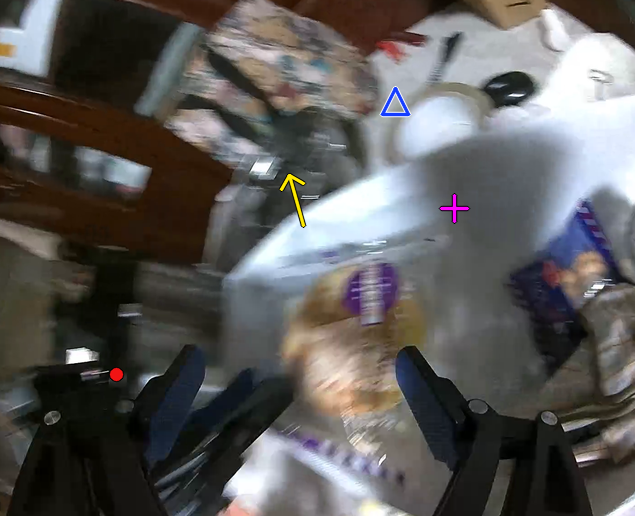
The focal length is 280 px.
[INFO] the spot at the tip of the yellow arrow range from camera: 0.366 m.
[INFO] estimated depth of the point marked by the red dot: 0.196 m.
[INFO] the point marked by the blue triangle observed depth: 0.306 m.
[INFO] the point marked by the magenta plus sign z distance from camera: 0.160 m.
